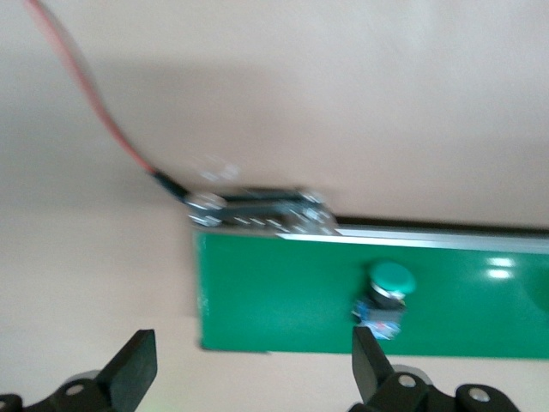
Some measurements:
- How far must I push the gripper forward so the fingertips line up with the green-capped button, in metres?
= 0.153
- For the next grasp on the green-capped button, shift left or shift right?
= right
